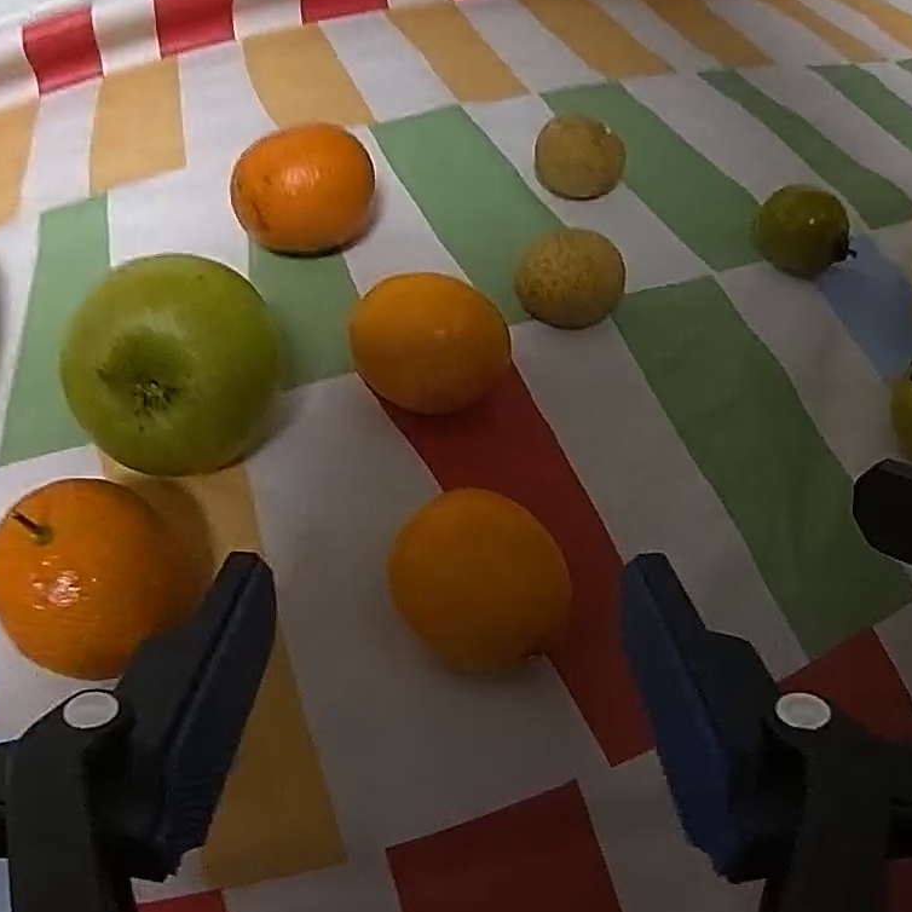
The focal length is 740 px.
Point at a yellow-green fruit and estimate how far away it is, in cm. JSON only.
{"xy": [571, 280], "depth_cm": 18.5}
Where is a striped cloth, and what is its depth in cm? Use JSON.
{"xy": [443, 901], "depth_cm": 10.7}
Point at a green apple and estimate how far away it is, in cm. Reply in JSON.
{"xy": [167, 367], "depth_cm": 14.2}
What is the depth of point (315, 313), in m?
0.20
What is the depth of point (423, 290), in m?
0.17
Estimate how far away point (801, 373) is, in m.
0.18
